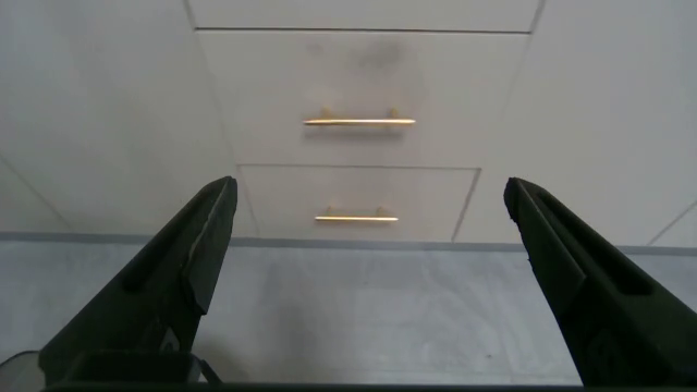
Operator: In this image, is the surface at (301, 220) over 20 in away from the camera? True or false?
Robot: True.
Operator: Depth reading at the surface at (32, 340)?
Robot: Around 27.3 in.
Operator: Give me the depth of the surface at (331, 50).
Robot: Around 18.2 in.
